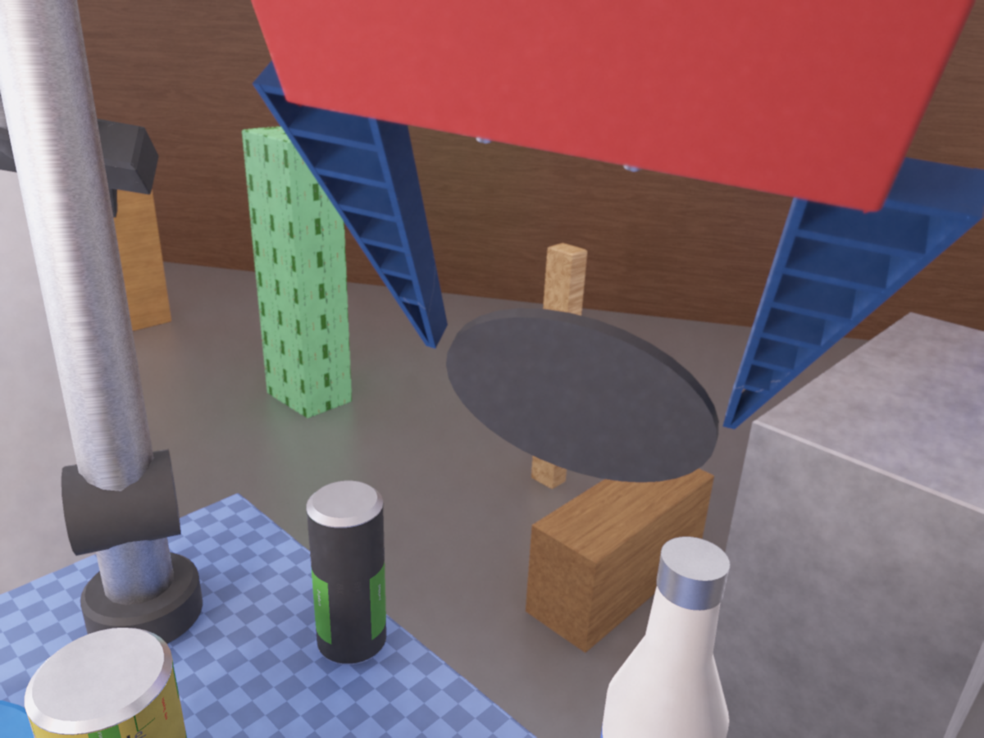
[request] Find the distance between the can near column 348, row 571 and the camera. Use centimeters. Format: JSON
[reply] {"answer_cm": 53.9}
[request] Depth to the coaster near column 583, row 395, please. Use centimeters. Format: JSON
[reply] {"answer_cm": 27.6}
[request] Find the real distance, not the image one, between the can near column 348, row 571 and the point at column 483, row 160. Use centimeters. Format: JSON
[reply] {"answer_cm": 320.1}
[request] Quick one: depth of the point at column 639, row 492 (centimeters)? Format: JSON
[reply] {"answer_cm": 187.8}
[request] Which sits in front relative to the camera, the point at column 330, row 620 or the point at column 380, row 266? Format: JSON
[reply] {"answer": "point at column 380, row 266"}
